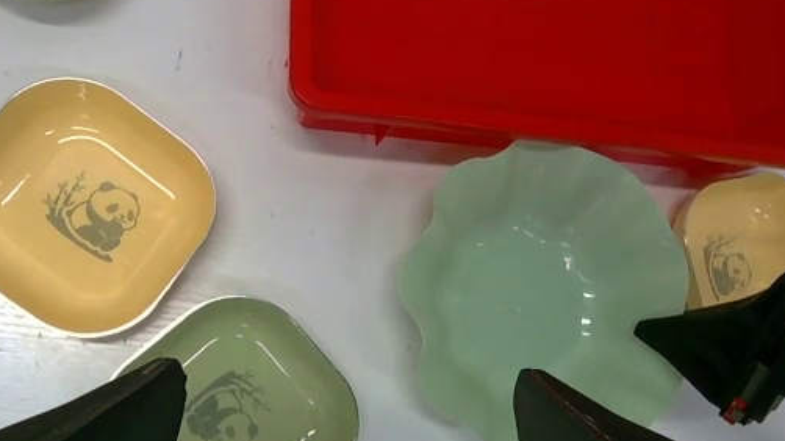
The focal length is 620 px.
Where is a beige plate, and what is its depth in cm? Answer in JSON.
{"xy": [74, 207], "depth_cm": 40.1}
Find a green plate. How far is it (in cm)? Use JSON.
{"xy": [546, 254], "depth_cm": 49.7}
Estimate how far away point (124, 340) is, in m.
0.40
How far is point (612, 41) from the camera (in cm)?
53.3
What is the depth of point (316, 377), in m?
0.42
